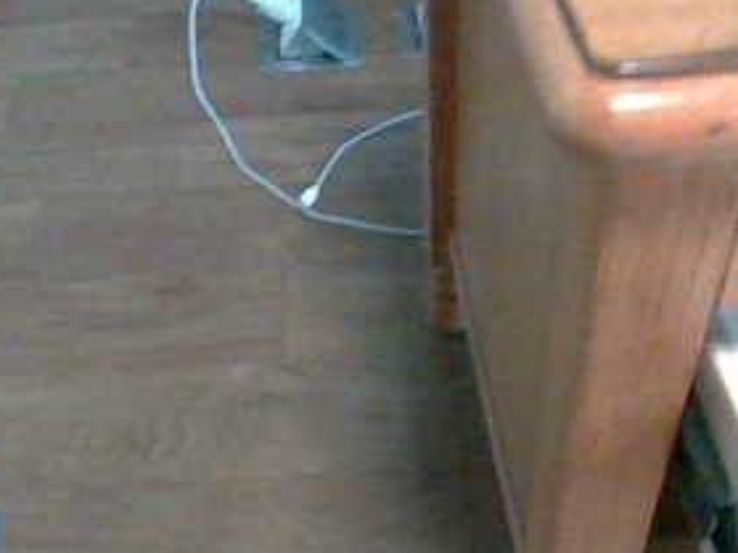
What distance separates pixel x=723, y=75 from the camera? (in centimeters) 26.4
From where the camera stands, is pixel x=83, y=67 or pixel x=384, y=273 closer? pixel x=384, y=273
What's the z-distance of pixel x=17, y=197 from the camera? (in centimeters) 108.0
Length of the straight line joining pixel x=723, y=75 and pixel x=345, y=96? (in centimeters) 94.2
